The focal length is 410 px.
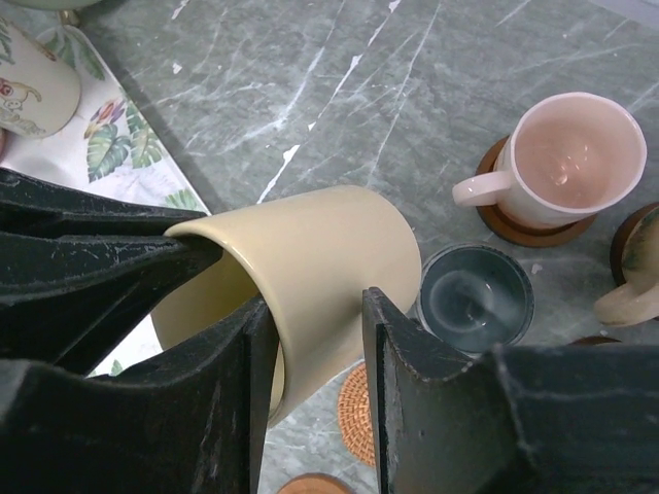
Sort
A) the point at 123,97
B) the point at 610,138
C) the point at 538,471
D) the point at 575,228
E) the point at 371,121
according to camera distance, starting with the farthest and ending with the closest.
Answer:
the point at 123,97, the point at 371,121, the point at 575,228, the point at 610,138, the point at 538,471

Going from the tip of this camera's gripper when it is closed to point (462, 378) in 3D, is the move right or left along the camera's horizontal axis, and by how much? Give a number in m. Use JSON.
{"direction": "right", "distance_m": 0.016}

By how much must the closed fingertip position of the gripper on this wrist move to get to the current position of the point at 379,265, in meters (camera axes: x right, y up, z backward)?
(0.020, 0.008, -0.017)

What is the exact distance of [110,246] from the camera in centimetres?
12.1

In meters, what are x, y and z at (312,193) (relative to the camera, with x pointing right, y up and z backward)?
(-0.011, 0.023, -0.186)

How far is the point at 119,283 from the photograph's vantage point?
13.2 centimetres

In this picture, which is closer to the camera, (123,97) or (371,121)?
(371,121)

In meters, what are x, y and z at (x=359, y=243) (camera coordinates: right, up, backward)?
(0.009, 0.000, -0.162)

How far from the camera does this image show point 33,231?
0.108 metres

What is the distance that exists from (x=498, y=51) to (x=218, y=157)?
307 millimetres

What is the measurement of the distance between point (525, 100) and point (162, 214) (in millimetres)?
367

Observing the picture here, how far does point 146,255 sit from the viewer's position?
13.0 cm

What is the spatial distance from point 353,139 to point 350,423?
273mm

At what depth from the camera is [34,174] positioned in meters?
0.465

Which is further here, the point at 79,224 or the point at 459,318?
the point at 459,318

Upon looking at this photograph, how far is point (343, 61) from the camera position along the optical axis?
1.400 ft

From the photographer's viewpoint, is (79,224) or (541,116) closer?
(79,224)

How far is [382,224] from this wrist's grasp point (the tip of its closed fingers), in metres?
0.045

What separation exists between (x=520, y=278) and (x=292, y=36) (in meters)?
0.347

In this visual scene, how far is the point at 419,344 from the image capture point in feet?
0.291

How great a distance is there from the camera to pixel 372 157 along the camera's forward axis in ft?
1.331

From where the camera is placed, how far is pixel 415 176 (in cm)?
39.5

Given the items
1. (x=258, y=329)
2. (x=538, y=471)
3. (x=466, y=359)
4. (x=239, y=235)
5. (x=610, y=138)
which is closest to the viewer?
(x=538, y=471)

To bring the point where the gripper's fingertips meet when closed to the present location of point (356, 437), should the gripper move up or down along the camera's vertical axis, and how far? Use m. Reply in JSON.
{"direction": "down", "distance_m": 0.158}

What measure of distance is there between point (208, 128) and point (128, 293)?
344 mm

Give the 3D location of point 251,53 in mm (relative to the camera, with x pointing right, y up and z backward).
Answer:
(-95, 213, -448)

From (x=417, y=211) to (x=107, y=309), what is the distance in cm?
30.4
